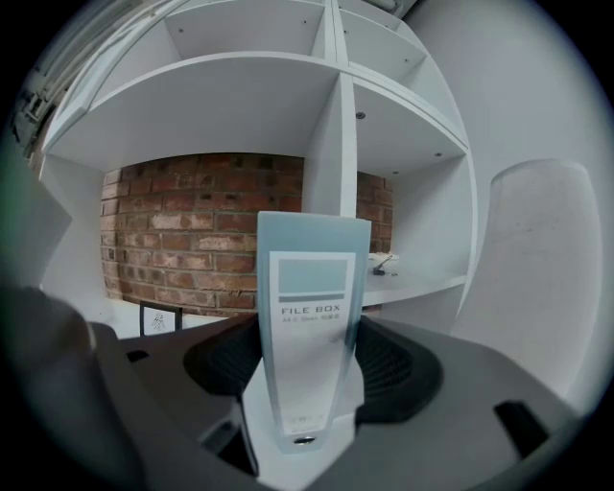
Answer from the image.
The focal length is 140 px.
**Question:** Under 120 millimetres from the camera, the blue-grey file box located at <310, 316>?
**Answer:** Yes

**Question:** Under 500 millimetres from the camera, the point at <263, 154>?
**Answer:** Yes

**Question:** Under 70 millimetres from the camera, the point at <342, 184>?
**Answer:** No

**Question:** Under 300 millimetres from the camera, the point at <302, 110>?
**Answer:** Yes

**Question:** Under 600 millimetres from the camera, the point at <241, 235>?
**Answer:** Yes

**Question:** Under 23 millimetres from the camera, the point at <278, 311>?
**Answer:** No

